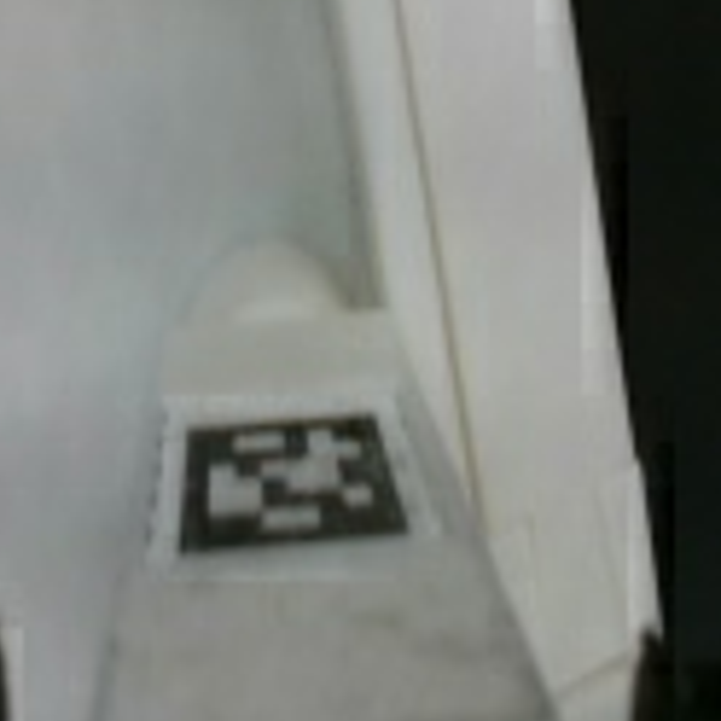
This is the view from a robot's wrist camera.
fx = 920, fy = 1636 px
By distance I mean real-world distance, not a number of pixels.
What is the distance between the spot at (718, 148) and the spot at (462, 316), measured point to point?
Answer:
approximately 5.4 cm
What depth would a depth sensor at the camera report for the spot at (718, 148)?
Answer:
approximately 15.1 cm
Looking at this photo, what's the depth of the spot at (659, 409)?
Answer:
approximately 15.6 cm
